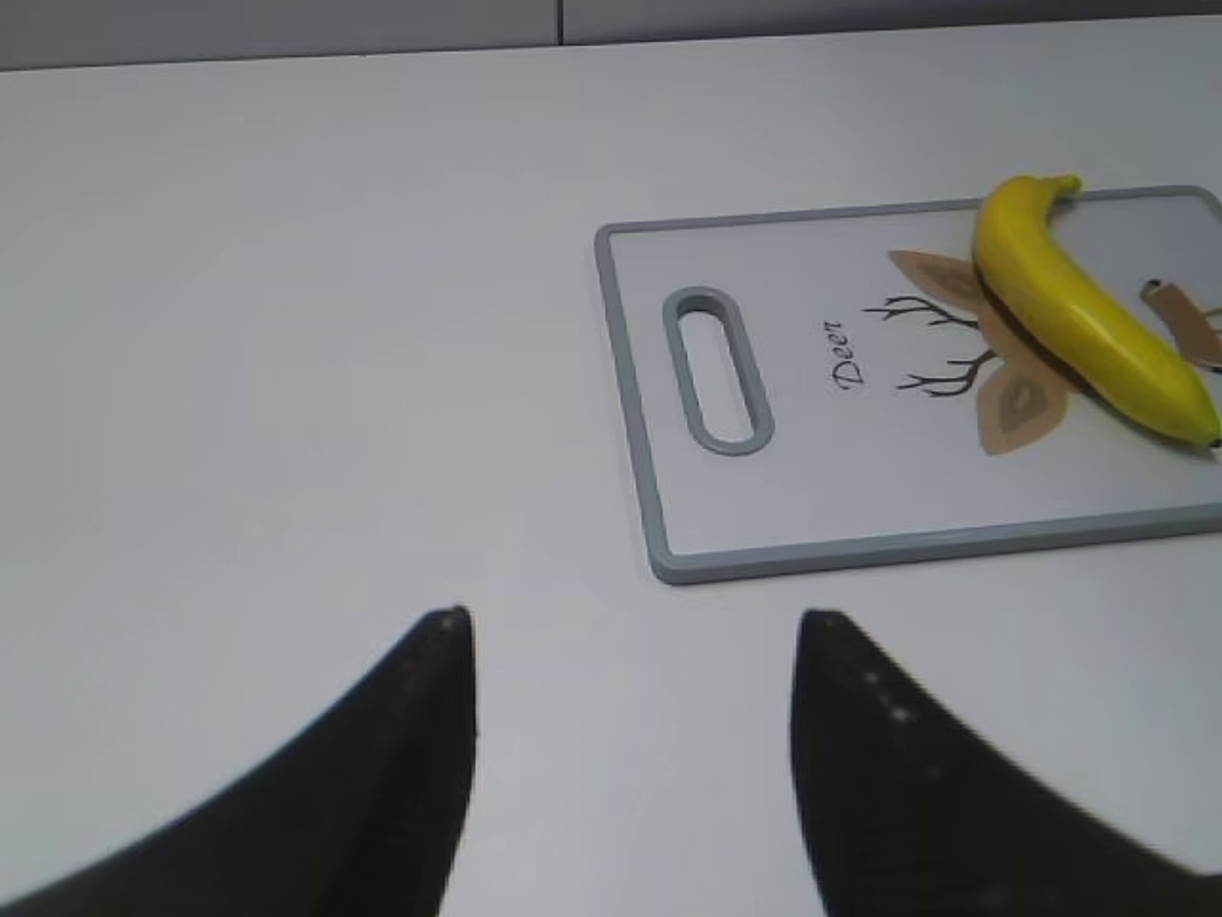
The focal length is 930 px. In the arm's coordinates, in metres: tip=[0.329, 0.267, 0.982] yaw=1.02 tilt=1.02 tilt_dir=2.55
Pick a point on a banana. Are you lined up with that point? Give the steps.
Banana: at (1051, 295)
Going straight down, the gripper lands: below the picture
Error right in the picture ≈ 0.212 m
Error up in the picture ≈ 0.278 m
Picture right, in the arm's axes = (cos(yaw), sin(yaw)) = (cos(1.02), sin(1.02)) = (0.523, 0.852)
Picture up, in the arm's axes = (-sin(yaw), cos(yaw)) = (-0.852, 0.523)
Move = error right × picture right + error up × picture up = 0.212 × (0.523, 0.852) + 0.278 × (-0.852, 0.523) = (-0.126, 0.326) m
Target = tip + move = (0.329, 0.267) + (-0.126, 0.326) = (0.203, 0.593) m
Distance to move = √((-0.126)² + 0.326²) = 0.350 m
Lined up (within 0.02 m)? 0.350 ≥ 0.02, so no
